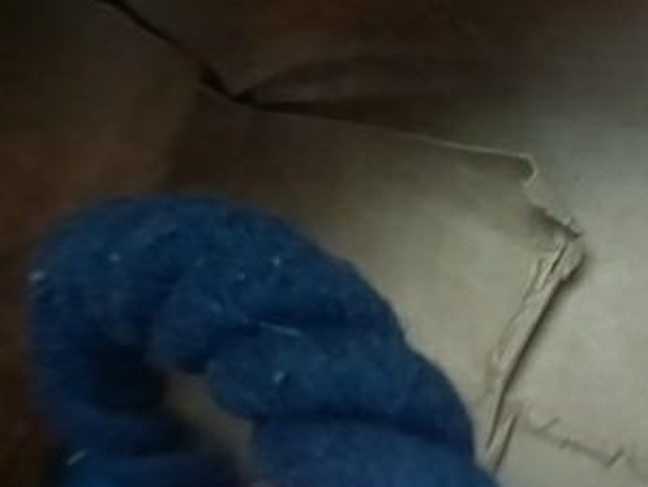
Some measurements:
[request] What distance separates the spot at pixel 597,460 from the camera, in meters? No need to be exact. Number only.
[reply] 0.14
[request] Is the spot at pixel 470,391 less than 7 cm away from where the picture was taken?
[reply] nope
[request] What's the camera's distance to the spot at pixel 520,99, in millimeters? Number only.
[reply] 165
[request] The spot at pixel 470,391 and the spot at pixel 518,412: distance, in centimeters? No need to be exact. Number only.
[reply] 1
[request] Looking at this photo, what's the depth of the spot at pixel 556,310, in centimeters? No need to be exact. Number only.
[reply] 15
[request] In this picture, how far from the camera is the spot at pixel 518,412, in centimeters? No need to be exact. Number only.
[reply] 15
